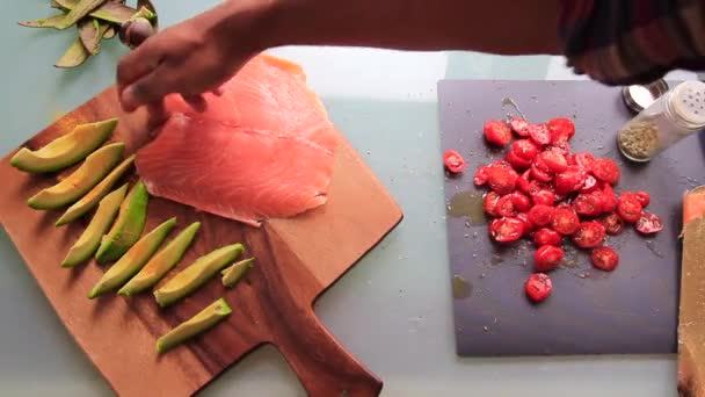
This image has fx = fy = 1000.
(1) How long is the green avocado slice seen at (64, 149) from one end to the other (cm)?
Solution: 10.0 cm
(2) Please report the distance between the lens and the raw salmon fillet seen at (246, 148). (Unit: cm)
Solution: 92.9 cm
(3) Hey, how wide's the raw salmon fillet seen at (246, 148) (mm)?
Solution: 184 mm
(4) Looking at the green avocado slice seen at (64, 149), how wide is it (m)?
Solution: 0.028 m
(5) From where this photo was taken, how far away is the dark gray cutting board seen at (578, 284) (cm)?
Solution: 93.1 cm
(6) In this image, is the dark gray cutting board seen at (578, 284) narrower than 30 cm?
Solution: yes
